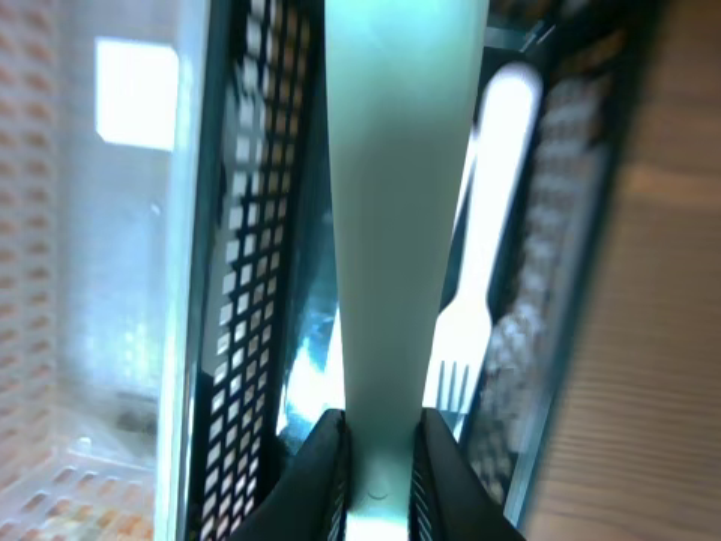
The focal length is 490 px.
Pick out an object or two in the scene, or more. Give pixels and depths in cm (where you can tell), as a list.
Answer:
- black mesh tray (263, 226)
- fork (494, 137): 21.0 cm
- white utensil (397, 226)

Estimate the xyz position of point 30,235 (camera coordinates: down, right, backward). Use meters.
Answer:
(-0.017, -0.163, -0.245)

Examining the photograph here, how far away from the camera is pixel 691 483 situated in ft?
0.797

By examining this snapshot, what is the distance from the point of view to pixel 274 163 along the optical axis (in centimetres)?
19.7

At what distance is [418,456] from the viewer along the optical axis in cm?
7.4

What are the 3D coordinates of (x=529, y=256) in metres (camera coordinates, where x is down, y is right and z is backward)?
(-0.006, 0.075, -0.214)

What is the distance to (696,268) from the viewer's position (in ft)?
0.724

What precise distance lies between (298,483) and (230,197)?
0.404 ft

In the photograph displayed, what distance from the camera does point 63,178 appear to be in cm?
25.6

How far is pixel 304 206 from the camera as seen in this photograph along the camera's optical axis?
0.762 feet

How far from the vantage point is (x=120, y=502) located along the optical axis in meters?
0.281

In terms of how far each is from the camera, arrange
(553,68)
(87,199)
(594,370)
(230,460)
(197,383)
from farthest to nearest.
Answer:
(87,199), (594,370), (230,460), (553,68), (197,383)

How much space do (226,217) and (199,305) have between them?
0.103 feet

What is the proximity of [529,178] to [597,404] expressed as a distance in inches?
4.81

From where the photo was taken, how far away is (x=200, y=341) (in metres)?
0.170

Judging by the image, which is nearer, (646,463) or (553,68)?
(553,68)

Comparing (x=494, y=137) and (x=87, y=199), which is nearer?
(x=494, y=137)

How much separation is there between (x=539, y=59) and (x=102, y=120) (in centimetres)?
21.1
